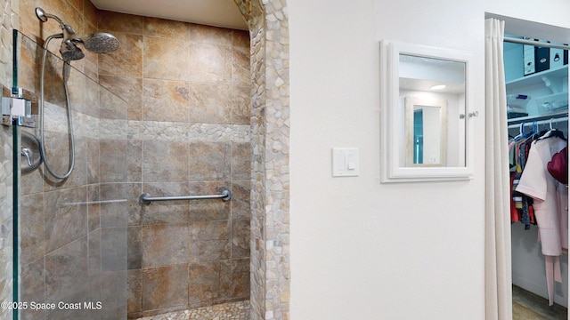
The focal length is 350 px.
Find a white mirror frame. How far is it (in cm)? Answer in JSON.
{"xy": [398, 120], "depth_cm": 148.5}
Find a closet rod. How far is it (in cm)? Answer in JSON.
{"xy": [535, 43], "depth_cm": 188.7}
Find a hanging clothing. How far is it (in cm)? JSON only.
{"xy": [548, 204], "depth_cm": 227.6}
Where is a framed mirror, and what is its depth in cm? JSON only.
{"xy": [425, 113], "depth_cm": 153.4}
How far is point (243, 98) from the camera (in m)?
2.530
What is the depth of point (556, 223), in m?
2.291
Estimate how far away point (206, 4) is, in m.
2.151
